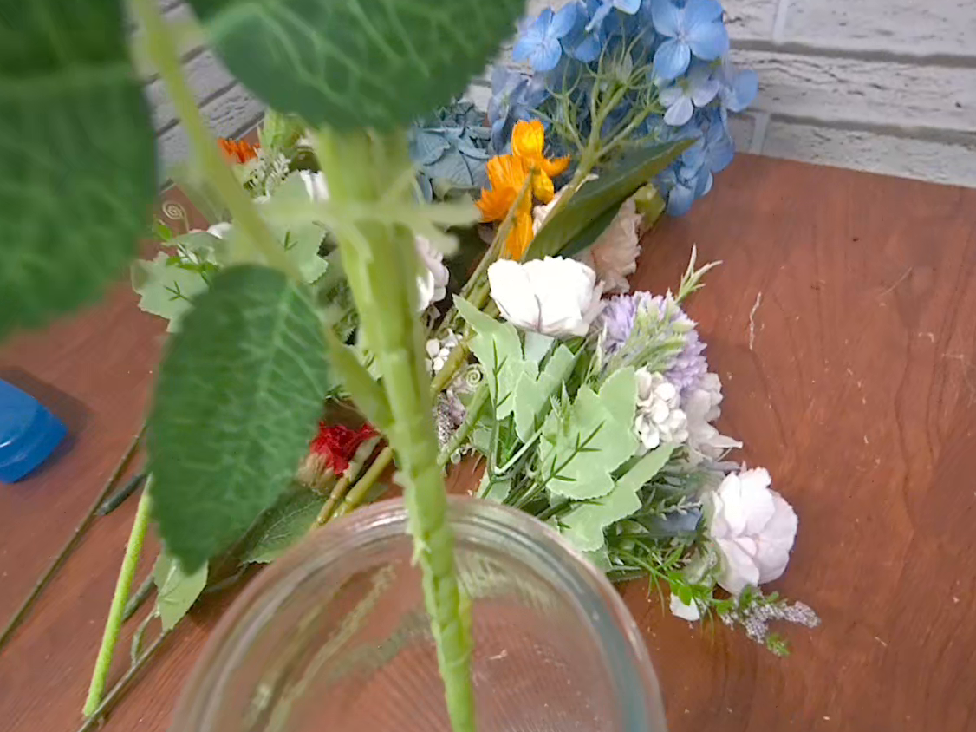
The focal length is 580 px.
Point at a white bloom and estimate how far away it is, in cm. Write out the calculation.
Pixel: (754, 519)
Opposite edges: (743, 471), (763, 582)
Size in pixels = √((763 - 743)² + (582 - 471)²) = 113 px
True size ≈ 4.7 cm
Depth = focal length · true size / size in pixels = 580 · 4.7 / 113 = 24.1 cm
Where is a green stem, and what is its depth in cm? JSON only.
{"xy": [95, 689], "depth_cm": 29.7}
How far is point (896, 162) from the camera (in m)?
0.458
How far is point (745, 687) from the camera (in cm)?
25.5
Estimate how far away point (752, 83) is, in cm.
37.3
